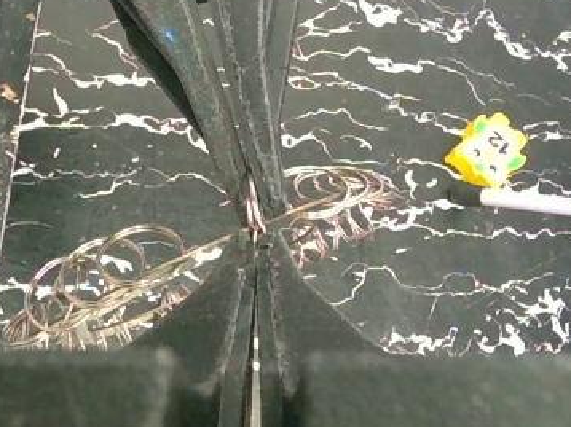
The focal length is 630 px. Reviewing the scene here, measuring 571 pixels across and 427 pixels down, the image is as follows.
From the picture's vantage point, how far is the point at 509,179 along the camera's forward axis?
55.4 cm

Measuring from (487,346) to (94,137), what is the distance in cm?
33.6

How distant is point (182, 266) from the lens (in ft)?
1.39

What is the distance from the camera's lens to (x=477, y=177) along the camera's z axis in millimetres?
527

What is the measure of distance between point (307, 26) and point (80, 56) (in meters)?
0.19

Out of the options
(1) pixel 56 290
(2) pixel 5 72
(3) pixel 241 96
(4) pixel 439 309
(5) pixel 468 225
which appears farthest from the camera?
(5) pixel 468 225

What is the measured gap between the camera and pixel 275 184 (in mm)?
152

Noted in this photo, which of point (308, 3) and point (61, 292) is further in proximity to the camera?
point (308, 3)

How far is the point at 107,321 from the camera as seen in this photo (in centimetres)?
39.7

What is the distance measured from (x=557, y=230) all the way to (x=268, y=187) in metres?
0.47

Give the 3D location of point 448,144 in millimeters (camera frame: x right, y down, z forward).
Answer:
(141, -61, 544)

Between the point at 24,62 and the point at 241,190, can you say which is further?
the point at 24,62

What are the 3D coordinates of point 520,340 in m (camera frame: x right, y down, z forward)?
(0.186, 0.099, 0.509)

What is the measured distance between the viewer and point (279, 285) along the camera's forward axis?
10.8cm

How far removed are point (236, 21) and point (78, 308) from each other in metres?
0.30

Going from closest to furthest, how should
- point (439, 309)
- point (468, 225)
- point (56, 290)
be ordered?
point (56, 290) → point (439, 309) → point (468, 225)

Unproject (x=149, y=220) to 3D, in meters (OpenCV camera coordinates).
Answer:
(-0.095, 0.005, 0.435)

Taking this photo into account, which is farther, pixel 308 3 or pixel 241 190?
pixel 308 3

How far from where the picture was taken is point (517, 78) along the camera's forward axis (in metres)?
0.60

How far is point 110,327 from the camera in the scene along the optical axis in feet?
1.30

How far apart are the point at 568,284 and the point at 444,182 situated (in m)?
0.14

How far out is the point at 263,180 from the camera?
0.490 ft

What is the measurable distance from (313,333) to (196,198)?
372 mm
